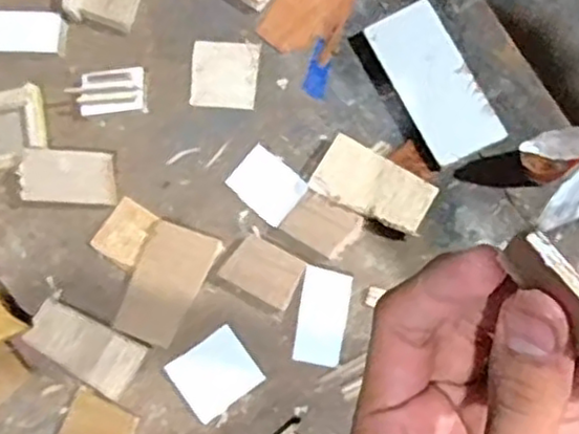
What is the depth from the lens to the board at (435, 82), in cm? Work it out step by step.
Edge pixels: (394, 12), (475, 154)
Physical size across the view ~ 16.5 cm
Size in pixels = sqrt((475 - 394)**2 + (154 - 12)**2) = 163 px
Focal length ~ 730 px
Distance from the camera = focal length * physical size / size in pixels = 730 * 16.5 / 163 = 73.9 cm
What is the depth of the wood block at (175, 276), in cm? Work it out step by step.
Edge pixels: (192, 230), (137, 341)
Physical size across the view ~ 12.1 cm
Size in pixels = sqrt((192 - 137)**2 + (341 - 230)**2) = 124 px
Distance from the camera = focal length * physical size / size in pixels = 730 * 12.1 / 124 = 71.2 cm
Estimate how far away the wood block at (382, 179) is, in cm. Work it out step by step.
Edge pixels: (321, 159), (426, 215)
Physical size across the view ~ 11.7 cm
Size in pixels = sqrt((426 - 321)**2 + (215 - 159)**2) = 119 px
Distance from the camera = focal length * physical size / size in pixels = 730 * 11.7 / 119 = 71.8 cm
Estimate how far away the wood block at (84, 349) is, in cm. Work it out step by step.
Edge pixels: (33, 317), (134, 378)
Physical size across the view ~ 11.4 cm
Size in pixels = sqrt((134 - 33)**2 + (378 - 317)**2) = 118 px
Distance from the camera = focal length * physical size / size in pixels = 730 * 11.4 / 118 = 70.5 cm
